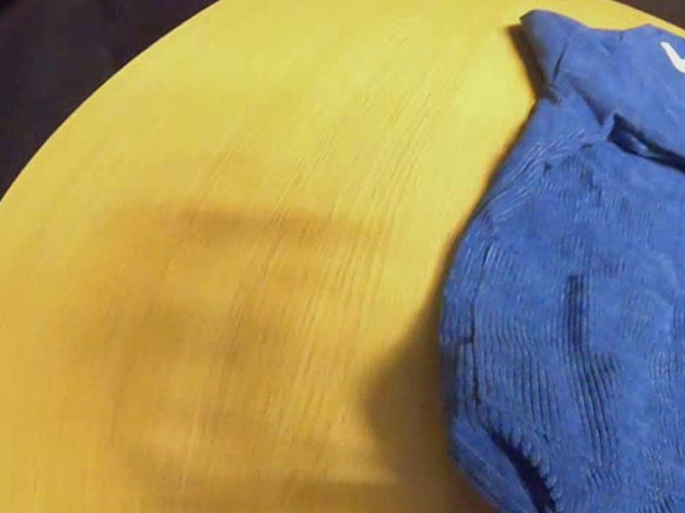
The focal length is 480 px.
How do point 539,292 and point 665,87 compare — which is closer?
point 539,292

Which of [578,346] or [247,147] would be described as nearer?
[578,346]

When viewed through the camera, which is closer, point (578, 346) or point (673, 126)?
point (578, 346)

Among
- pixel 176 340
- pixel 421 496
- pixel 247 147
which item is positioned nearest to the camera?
pixel 421 496

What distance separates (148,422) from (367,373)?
0.13 metres

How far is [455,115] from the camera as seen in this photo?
1.083 feet

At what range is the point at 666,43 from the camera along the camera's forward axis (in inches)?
15.19

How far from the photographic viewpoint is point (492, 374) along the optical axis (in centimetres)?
18.9

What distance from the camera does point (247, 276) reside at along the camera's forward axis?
10.49 inches

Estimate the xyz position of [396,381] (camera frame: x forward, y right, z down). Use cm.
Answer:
(22.4, 2.6, 7.0)

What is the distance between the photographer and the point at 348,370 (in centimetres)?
23.0

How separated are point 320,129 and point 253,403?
0.21 meters

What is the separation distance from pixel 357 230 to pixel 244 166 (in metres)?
0.10

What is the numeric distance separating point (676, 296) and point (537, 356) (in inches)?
4.54

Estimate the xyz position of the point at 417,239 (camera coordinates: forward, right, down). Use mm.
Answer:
(269, 42, -11)

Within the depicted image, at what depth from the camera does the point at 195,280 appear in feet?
0.88

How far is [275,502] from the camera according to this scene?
19.9 centimetres

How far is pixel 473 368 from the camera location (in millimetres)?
192

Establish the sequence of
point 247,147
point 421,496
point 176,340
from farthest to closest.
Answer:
point 247,147 → point 176,340 → point 421,496

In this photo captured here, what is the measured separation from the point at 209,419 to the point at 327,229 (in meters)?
0.13

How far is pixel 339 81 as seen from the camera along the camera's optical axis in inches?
14.27

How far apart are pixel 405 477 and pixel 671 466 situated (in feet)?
0.43

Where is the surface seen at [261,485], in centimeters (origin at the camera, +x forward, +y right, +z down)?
(20.4, -4.9, 11.8)
